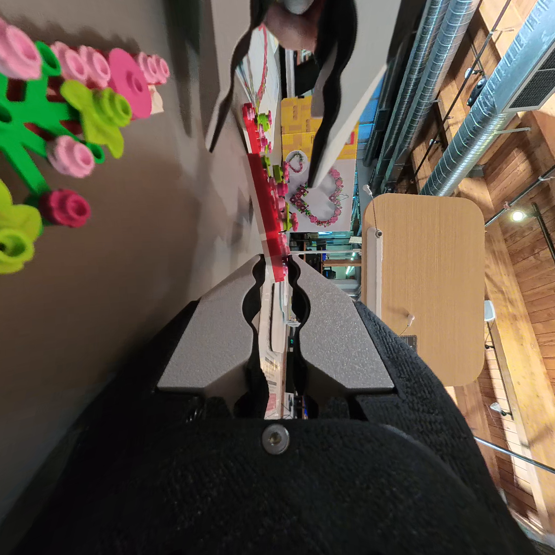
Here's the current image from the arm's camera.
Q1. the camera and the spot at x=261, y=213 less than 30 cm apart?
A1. Yes.

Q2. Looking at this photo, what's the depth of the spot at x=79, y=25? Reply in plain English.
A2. The estimated depth of the spot at x=79, y=25 from the camera is 6.4 cm.

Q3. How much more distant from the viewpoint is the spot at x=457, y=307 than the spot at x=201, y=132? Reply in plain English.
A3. Relative to the camera, the spot at x=457, y=307 is deeper than the spot at x=201, y=132 by 28.9 cm.

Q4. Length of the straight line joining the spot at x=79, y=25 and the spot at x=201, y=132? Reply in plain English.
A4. The spot at x=201, y=132 lies at a distance from the spot at x=79, y=25 of about 7.2 cm.

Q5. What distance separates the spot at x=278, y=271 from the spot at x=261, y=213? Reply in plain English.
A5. The estimated distance from the spot at x=261, y=213 to the spot at x=278, y=271 is 3.6 cm.

